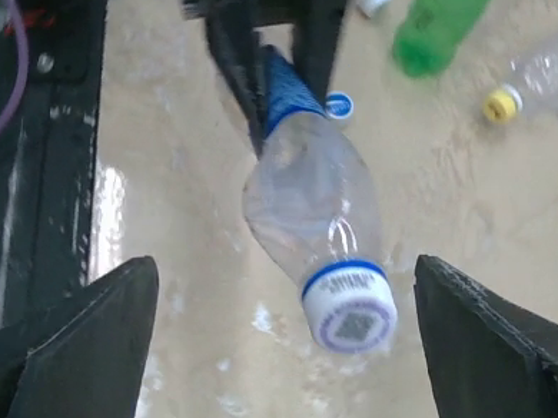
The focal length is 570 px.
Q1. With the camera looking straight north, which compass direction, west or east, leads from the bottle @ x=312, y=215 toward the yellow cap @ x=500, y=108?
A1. East.

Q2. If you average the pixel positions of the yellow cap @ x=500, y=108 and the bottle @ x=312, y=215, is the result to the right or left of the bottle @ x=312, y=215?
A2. Right.

